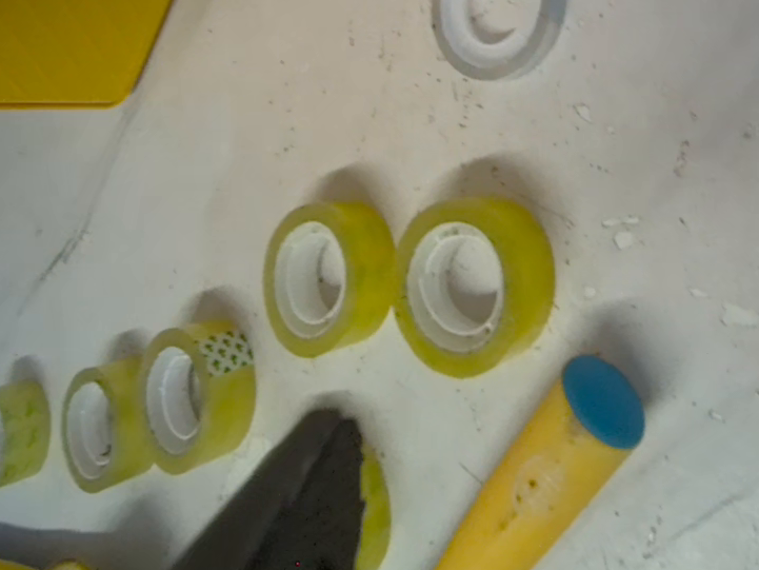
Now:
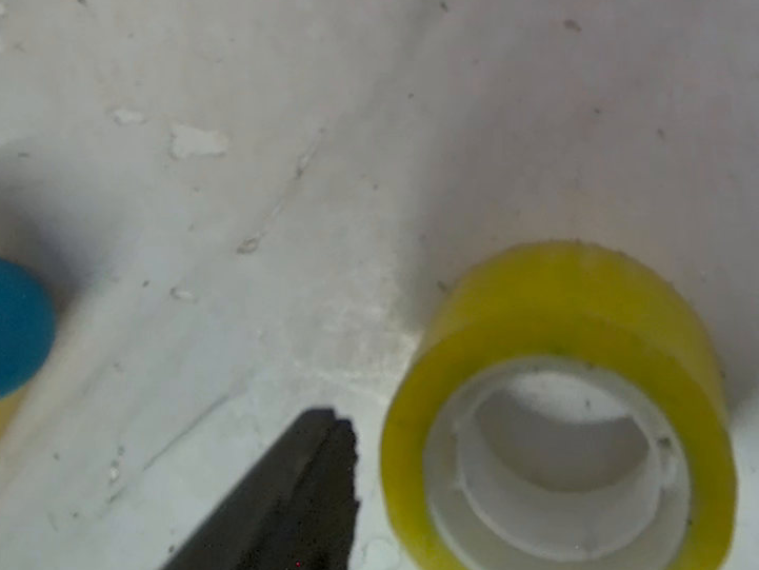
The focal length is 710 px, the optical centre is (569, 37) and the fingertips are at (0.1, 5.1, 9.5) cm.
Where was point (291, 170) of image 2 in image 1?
out of view
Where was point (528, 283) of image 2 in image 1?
out of view
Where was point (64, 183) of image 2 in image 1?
[654, 328]
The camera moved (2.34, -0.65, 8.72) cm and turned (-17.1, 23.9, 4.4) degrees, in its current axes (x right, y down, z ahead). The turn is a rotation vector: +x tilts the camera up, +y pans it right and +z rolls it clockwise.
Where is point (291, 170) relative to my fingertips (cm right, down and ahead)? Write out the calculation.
Same point in image 1: out of view, so can't triangulate
Estimated depth ≈ 10.9 cm
Right of the camera = (x − centre x) × depth / focal length = (291 − 569) × 10.9 / 710 = -4.3 cm
Down from the camera = (y − centre y) × depth / focal length = (170 − 37) × 10.9 / 710 = 2.0 cm
Offset = (right, down, depth) − fingertips = (-4.3, 2.0, 10.9) − (0.1, 5.1, 9.5) = (-4.4, -3.1, 1.4) cm
Between the fingers? no
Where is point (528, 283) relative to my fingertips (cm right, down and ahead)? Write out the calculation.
Same point in image 1: out of view, so can't triangulate
Estimated depth ≈ 9.6 cm
Right of the camera ≈ -0.5 cm
Down from the camera ≈ 3.1 cm
Offset = (right, down, depth) − fingertips = (-0.5, 3.1, 9.6) − (0.1, 5.1, 9.5) = (-0.6, -2.0, 0.1) cm
Between the fingers? maybe
